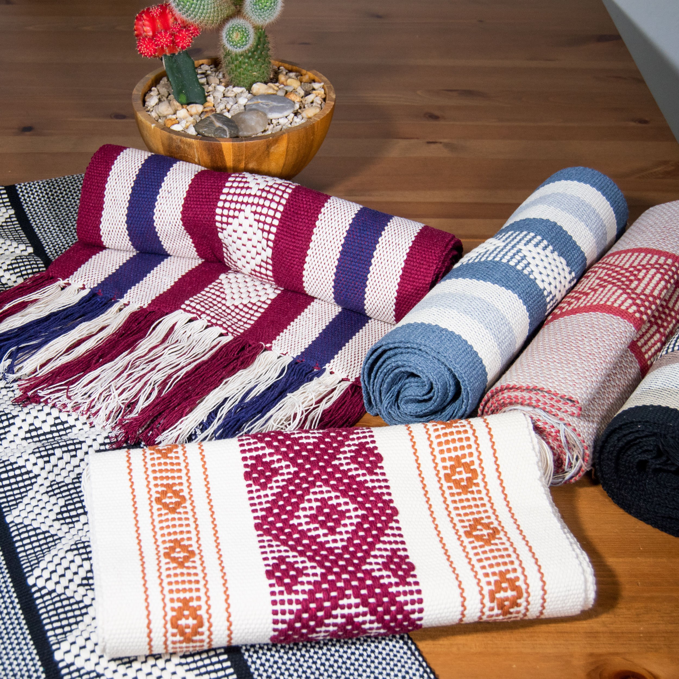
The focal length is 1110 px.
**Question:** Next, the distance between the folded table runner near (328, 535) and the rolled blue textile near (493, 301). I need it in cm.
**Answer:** Approximately 23.2 cm.

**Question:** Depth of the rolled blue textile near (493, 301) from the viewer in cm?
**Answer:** Approximately 87.3 cm.

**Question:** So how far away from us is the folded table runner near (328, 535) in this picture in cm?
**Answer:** Approximately 77.7 cm.

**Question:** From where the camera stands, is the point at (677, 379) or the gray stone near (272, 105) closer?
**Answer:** The point at (677, 379).

